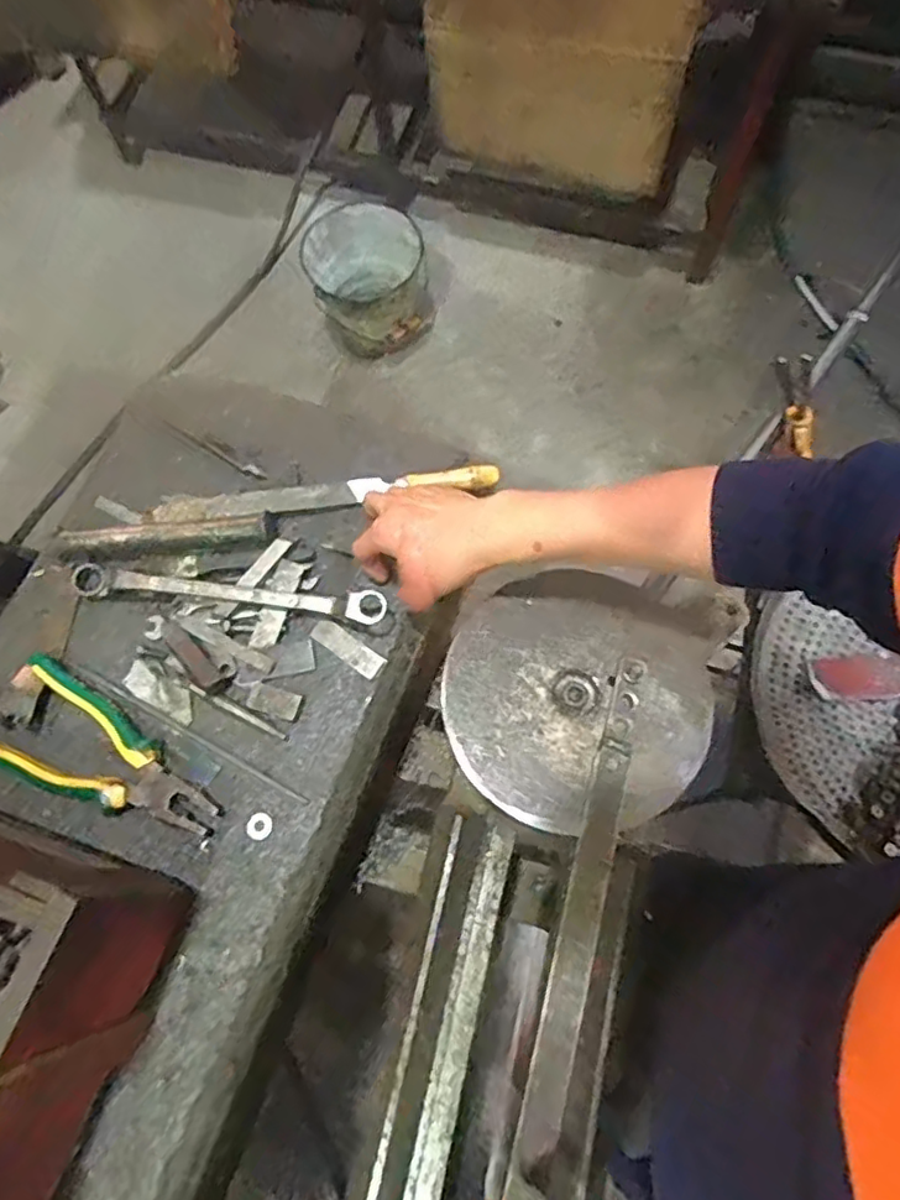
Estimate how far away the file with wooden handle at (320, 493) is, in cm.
58.2
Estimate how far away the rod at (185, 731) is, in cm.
53.3
